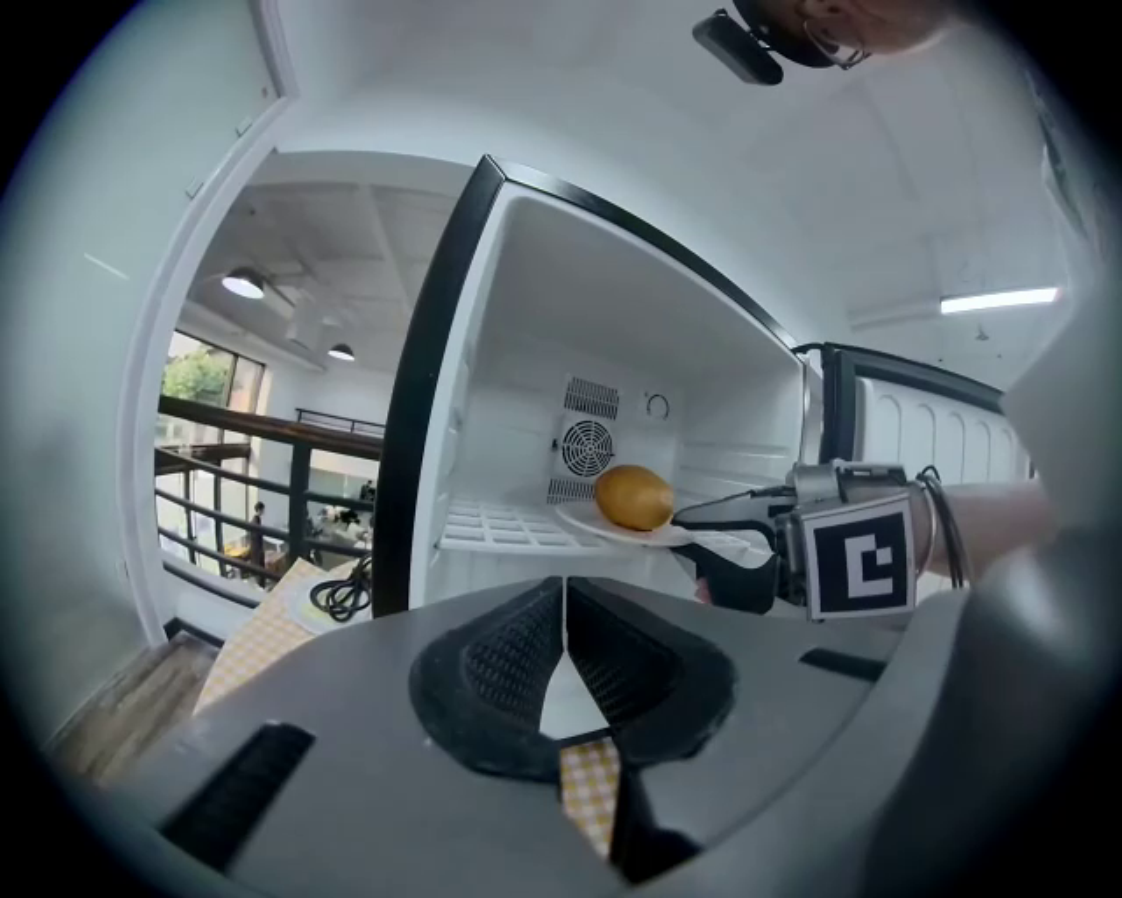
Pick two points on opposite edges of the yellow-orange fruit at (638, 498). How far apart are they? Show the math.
Real size ≈ 8.1 cm
Edge pixels: (595, 498), (674, 498)
Apparent size = 674 - 595 = 79 px
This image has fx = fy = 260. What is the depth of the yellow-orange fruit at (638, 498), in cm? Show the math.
Depth = focal length · real size / apparent size = 260 · 8.1 / 79 = 26.7 cm
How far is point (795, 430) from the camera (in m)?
0.264
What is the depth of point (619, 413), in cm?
41.1
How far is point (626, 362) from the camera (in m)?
0.388
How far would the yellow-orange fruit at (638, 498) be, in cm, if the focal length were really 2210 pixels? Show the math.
Depth = focal length · real size / apparent size = 2210 · 8.1 / 79 = 226.6 cm
